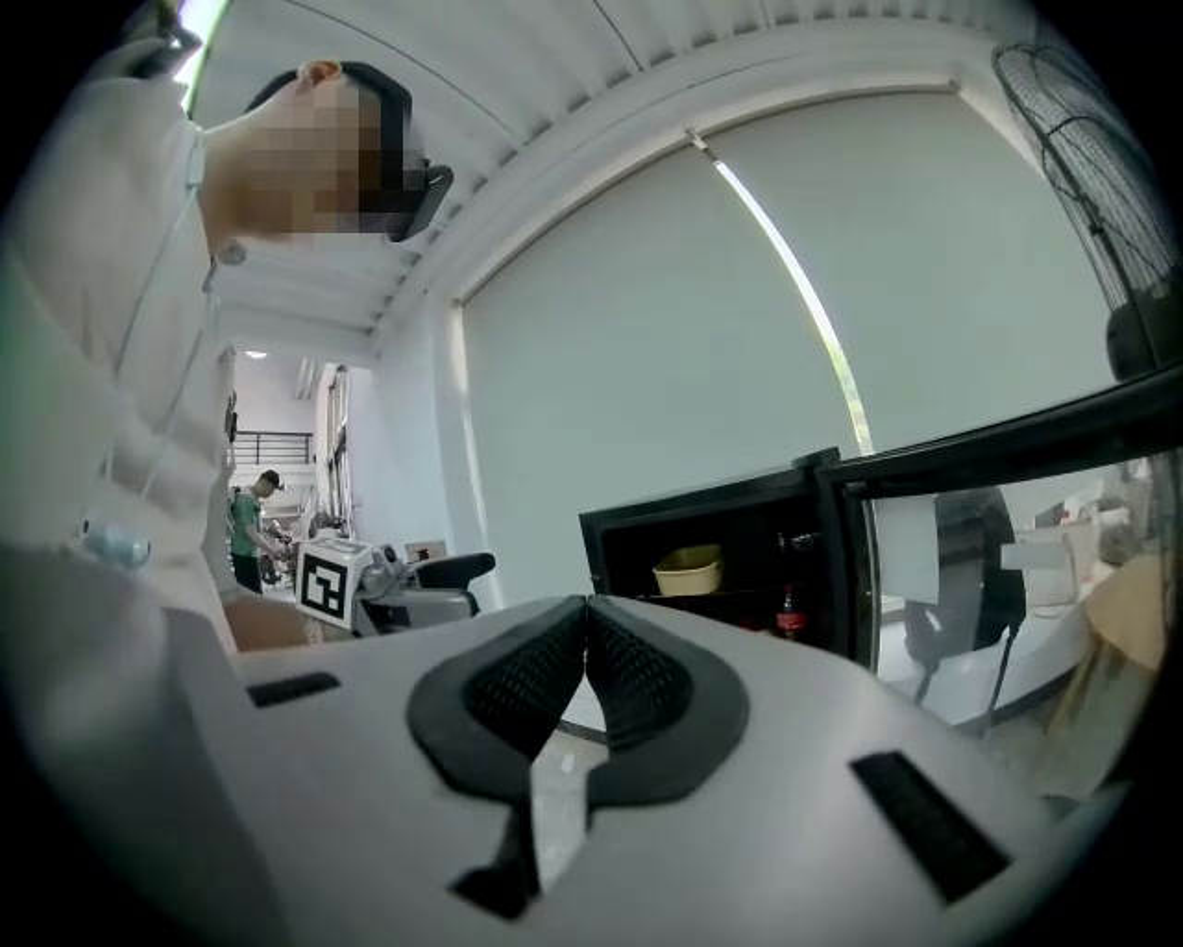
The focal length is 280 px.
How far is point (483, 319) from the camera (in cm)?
158.3
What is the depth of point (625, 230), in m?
1.047
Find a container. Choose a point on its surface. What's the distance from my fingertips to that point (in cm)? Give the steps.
Where the fingertips would meet: pixel (574, 597), depth ~ 10.7 cm
Container: pixel (690, 572), depth ~ 43.0 cm
Forward = object depth - fingertip depth = 43.0 - 10.7 = 32.3 cm
Right of the fingertips ~ 16.9 cm
Down from the fingertips ~ 12.2 cm
Distance = sqrt(forward**2 + right**2 + down**2) = sqrt(32.3**2 + 16.9**2 + 12.2**2) = 38.4 cm
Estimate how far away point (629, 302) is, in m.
1.061
